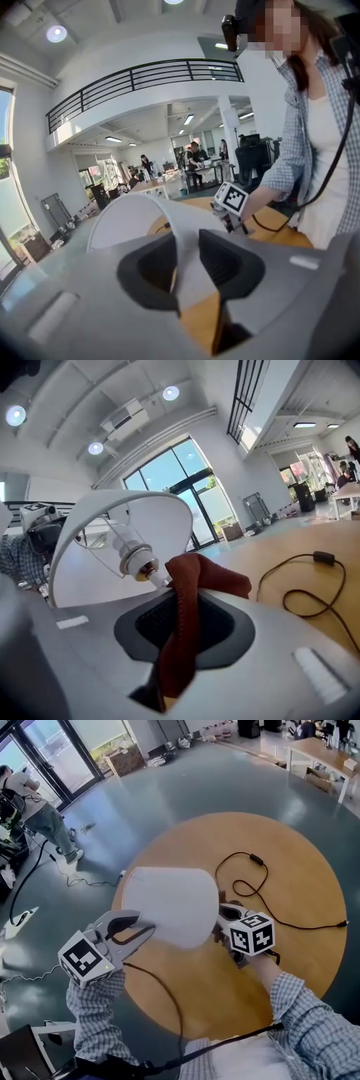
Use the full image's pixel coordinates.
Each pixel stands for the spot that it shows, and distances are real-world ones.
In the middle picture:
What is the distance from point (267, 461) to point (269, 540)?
4.093m

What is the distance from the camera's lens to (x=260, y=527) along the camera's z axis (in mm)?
2689

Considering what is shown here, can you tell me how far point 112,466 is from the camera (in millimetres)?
3450

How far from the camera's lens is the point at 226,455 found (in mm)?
2710

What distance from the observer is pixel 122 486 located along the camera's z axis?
385.7 centimetres

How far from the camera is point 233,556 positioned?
1.500 ft

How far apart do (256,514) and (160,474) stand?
3718mm

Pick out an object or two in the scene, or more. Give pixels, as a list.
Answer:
- cloth [178, 629]

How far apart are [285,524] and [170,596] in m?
3.385

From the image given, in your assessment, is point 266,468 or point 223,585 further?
point 266,468

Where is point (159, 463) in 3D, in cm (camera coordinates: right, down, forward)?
(-86.2, -297.4, 357.0)

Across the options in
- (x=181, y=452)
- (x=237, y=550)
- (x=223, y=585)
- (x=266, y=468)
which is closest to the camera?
(x=223, y=585)

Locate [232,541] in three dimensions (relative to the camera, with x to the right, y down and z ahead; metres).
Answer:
(1.604, 0.039, 3.001)

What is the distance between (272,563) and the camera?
249 millimetres

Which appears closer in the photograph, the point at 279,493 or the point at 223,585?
the point at 223,585

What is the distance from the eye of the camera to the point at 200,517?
3595 millimetres

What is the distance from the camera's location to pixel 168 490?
12.150 ft

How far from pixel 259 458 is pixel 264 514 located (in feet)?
6.402
